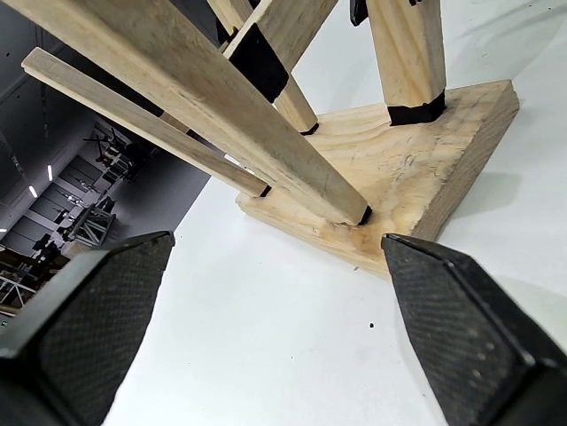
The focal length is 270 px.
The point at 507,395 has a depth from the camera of 64 millimeters.
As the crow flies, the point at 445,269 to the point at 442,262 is 2 millimeters.
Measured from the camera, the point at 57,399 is 67 millimeters away.
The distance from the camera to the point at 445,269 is 71 millimeters.
